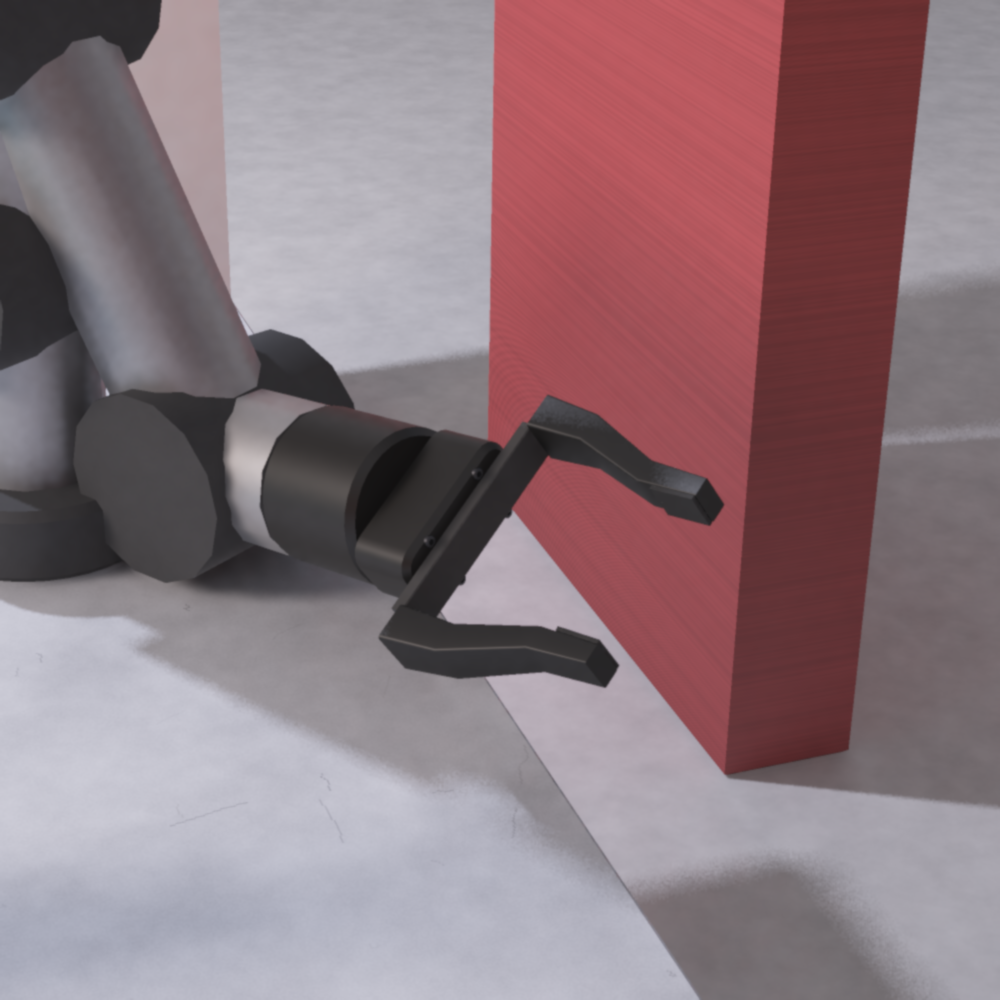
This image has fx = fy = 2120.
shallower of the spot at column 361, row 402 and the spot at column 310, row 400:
The spot at column 310, row 400
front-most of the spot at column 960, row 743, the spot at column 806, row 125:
The spot at column 806, row 125
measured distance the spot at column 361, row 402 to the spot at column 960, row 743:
3 ft
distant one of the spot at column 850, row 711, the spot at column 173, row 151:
The spot at column 173, row 151
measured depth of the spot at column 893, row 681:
7 ft
